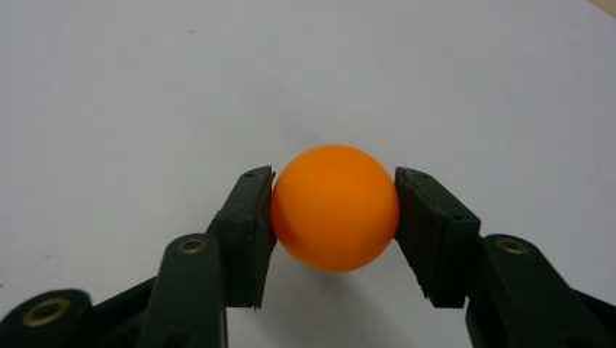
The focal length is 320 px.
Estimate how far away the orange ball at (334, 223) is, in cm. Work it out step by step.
Physical size: about 3.3 cm
Opposite edges: (334, 145), (334, 271)
Apparent size = 271 - 145 = 126 px
Distance from the camera = focal length * physical size / apparent size = 320 * 3.3 / 126 = 8.4 cm
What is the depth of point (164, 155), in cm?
15.2
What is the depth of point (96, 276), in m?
0.129
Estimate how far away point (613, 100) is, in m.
0.209
